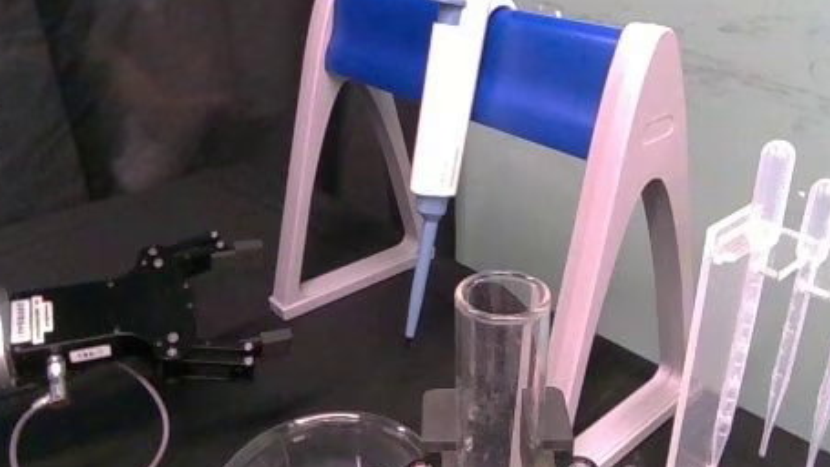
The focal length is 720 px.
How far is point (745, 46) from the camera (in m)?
0.72
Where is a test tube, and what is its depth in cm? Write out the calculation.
Position in the image: (502, 305)
Edge pixels: (458, 415), (539, 415)
Size in pixels = 539 − 458 = 81 px
True size ≈ 1.6 cm
Distance from the camera = focal length × true size / size in pixels = 720 × 1.6 / 81 = 14.2 cm
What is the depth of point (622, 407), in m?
0.49
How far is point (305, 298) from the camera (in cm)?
61.6
